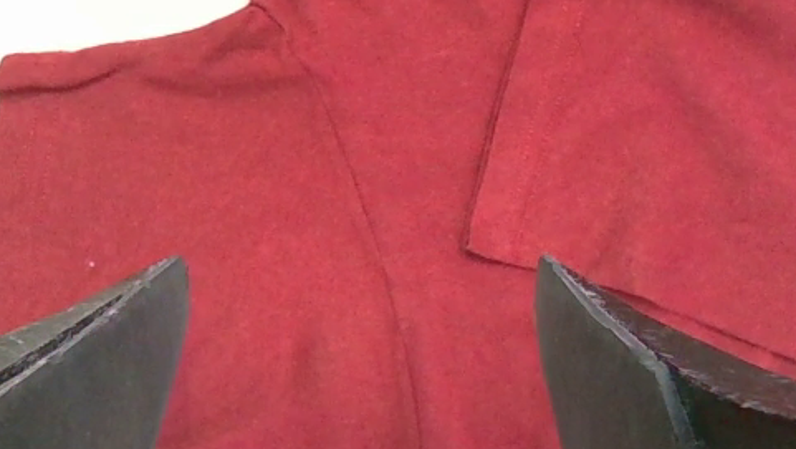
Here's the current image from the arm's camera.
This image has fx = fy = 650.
The cloth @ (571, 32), left or right of the fingertips, and how much? (in centimeters) Tell me briefly. Maybe 8.0 centimetres right.
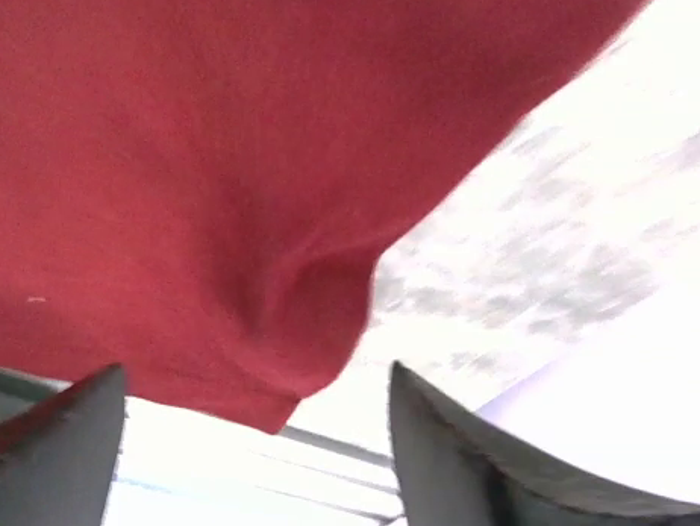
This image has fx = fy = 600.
The red cloth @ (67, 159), left or right of the fingertips, and how much? (in centimeters) Tell me briefly. Maybe 5.0 centimetres left.
